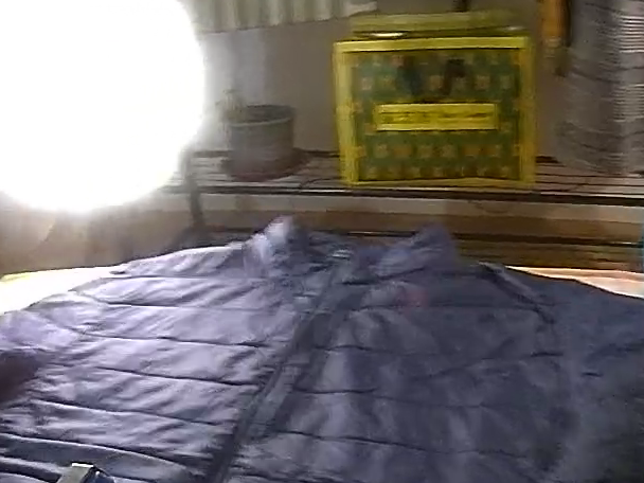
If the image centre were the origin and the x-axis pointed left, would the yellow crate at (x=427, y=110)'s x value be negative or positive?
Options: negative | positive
negative
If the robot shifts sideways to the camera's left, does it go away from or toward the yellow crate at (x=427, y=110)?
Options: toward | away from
away from
